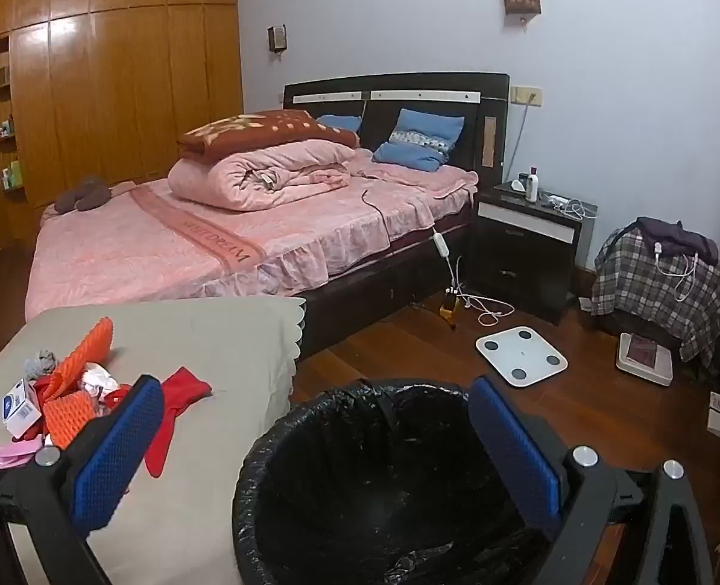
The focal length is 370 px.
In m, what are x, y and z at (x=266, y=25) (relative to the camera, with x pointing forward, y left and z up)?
(2.579, 0.765, 2.376)

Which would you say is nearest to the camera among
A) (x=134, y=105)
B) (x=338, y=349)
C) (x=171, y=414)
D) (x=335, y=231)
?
(x=171, y=414)

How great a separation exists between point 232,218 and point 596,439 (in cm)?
142.3

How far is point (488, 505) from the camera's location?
0.37 metres

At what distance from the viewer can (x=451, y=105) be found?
172.7 centimetres

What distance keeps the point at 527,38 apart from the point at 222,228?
163.2cm

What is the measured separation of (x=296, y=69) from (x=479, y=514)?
3.05m

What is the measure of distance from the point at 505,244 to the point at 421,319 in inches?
18.93

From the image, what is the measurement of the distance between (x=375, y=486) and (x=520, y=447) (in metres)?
0.42

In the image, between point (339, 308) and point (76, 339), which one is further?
point (339, 308)

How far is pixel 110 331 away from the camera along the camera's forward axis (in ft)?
1.45

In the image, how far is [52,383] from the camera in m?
0.33

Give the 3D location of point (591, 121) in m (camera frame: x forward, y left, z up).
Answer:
(1.291, -1.068, 0.738)

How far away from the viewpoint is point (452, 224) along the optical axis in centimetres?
162.1

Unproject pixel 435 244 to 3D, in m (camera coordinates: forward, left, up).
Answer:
(1.521, -0.316, 0.198)

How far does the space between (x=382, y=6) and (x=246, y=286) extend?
1974 millimetres

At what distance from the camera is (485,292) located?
162.3cm

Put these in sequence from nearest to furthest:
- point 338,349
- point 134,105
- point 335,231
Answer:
1. point 335,231
2. point 338,349
3. point 134,105

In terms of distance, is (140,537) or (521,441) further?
(140,537)

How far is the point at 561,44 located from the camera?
1225 mm

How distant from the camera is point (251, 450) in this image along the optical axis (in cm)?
33.4

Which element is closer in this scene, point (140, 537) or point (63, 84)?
point (140, 537)

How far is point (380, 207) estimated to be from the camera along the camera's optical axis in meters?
1.38
